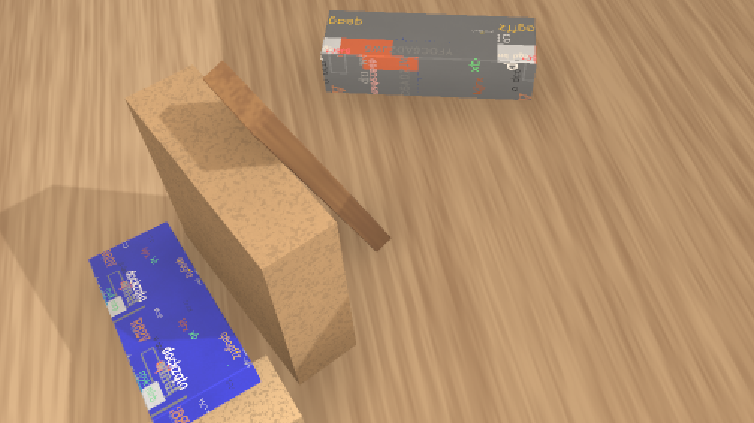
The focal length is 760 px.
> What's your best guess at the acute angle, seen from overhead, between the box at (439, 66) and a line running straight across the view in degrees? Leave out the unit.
5
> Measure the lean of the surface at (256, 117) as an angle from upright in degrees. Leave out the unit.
69
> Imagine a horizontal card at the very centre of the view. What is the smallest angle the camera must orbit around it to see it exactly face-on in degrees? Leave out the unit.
36
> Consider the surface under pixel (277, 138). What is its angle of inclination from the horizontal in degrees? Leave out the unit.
90
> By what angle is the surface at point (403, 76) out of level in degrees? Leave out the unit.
90
